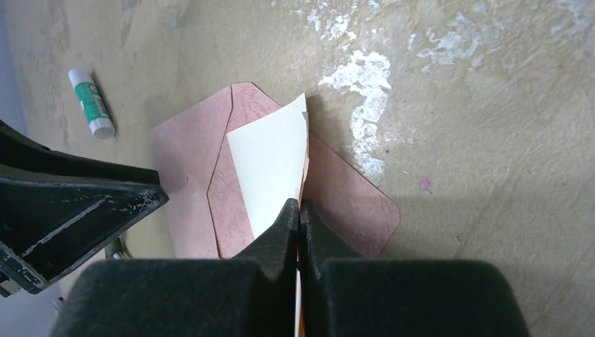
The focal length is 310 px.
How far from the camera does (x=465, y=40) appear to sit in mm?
99

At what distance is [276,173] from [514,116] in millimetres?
107

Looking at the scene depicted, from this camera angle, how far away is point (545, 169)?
0.09 metres

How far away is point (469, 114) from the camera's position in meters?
0.10

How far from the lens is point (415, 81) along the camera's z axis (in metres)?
0.11

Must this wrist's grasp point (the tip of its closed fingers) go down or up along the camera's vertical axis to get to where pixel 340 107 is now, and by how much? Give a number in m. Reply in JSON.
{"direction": "up", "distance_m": 0.054}

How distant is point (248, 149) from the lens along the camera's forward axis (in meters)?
0.17

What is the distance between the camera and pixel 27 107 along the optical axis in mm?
576

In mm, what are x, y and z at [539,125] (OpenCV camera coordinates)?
(71, -14, 90)

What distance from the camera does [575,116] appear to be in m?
0.09

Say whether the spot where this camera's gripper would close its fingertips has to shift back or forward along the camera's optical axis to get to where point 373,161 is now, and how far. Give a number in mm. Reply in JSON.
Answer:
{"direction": "back", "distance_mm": 21}

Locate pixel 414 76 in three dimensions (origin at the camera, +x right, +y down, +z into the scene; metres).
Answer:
(0.041, -0.035, 0.112)

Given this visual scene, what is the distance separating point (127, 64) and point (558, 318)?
32.2 centimetres

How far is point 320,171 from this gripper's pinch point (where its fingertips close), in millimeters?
29

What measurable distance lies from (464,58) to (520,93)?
21 mm

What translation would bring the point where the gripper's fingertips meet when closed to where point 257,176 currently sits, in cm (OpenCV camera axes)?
(-2.4, -2.4, 2.5)

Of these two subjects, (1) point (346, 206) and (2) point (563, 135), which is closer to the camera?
(2) point (563, 135)

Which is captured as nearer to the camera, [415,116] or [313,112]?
[415,116]

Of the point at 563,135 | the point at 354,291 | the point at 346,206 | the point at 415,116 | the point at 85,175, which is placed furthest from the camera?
the point at 85,175

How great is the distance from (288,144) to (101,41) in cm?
26.3

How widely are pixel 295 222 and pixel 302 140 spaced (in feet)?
0.14

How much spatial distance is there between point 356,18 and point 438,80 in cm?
4.3

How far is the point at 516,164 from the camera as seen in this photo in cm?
9.5

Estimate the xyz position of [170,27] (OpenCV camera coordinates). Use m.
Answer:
(-0.093, -0.102, 0.212)

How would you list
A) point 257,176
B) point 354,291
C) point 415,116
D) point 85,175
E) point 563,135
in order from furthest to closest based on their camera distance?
point 85,175
point 257,176
point 415,116
point 563,135
point 354,291

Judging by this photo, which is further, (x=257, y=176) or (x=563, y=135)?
(x=257, y=176)

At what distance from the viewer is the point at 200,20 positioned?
0.19m
